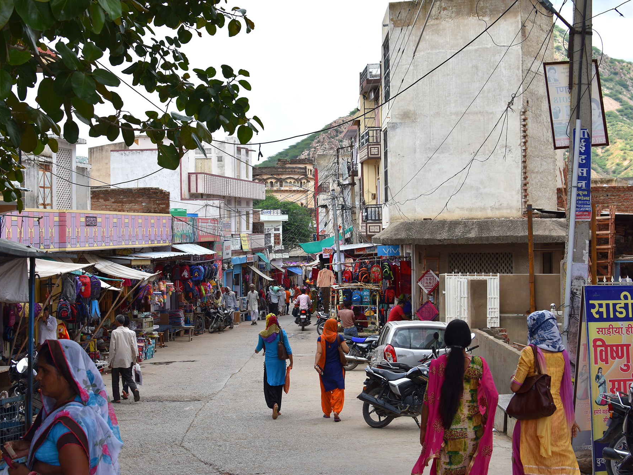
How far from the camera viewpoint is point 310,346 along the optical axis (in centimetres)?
2016

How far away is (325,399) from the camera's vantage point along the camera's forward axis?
948 cm

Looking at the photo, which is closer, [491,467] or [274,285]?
[491,467]

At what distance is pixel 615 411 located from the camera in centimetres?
541

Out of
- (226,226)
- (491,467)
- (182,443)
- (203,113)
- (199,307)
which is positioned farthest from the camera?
(226,226)

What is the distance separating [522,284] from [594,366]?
8761 millimetres

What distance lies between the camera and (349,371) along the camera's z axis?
50.8ft

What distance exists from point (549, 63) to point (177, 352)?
14.5m

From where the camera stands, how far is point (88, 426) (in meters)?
3.24

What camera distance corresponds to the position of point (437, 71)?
66.4 feet

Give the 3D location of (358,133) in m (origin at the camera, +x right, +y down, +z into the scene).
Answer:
(2.46, -6.12, 37.30)

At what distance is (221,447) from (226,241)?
85.4 ft

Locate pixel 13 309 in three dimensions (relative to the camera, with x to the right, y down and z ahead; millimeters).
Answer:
(-6420, 1533, 13353)

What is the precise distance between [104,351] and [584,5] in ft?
43.9

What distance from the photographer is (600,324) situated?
18.8ft

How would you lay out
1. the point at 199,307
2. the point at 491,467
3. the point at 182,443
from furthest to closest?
the point at 199,307 > the point at 182,443 > the point at 491,467

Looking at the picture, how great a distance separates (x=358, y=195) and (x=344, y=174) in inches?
240

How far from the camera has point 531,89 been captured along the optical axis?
791 inches

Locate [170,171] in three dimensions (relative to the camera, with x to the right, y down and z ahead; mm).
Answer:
(-9339, -4225, 40226)

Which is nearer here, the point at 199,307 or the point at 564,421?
the point at 564,421

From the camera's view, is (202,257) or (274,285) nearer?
(202,257)

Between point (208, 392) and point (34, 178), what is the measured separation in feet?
36.1

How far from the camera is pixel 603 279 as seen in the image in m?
17.2
